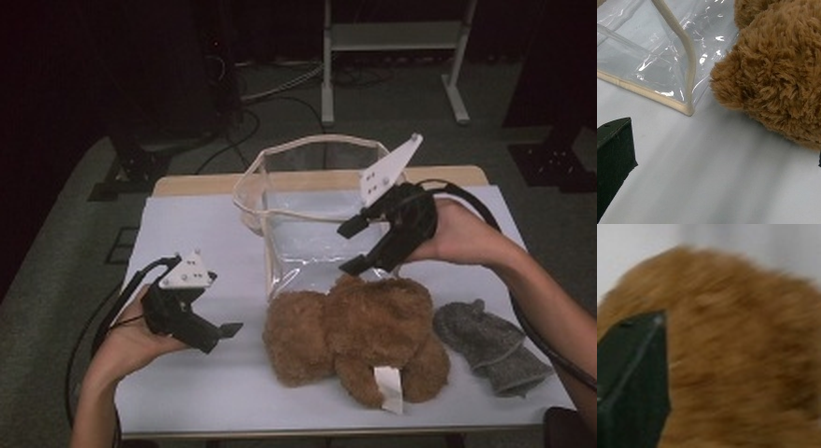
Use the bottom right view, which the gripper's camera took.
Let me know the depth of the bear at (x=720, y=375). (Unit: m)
approx. 0.207 meters

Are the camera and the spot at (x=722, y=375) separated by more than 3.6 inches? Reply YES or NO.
YES

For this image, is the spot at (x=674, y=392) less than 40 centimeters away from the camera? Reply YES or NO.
YES

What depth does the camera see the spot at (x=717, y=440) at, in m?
approx. 0.201 meters

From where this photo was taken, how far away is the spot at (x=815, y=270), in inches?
approx. 14.0 inches

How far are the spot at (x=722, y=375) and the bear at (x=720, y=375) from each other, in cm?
approx. 0.1 centimeters

